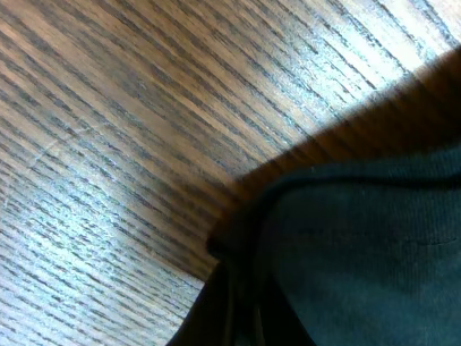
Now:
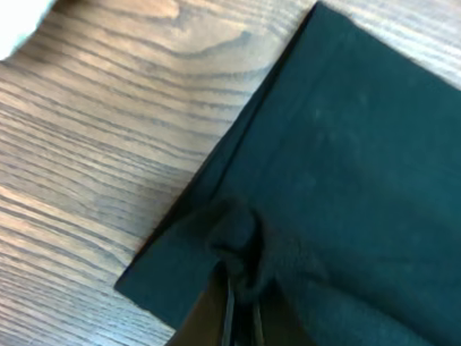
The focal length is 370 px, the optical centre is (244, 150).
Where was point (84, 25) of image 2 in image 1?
out of view
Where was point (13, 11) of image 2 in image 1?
out of view
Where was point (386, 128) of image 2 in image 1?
out of view
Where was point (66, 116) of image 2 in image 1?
out of view
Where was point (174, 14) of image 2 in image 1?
out of view
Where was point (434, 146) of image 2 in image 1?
out of view
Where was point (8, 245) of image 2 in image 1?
out of view
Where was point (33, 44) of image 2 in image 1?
out of view
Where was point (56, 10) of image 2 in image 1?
out of view
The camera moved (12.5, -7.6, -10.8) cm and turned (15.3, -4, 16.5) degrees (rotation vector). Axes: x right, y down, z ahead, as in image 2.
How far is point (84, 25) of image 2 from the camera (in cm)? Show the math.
Match in image 1: out of view, so can't triangulate
Depth by eye ≈ 19.2 cm
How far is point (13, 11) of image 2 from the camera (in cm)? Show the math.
Match in image 1: out of view, so can't triangulate
Depth by eye ≈ 12.6 cm
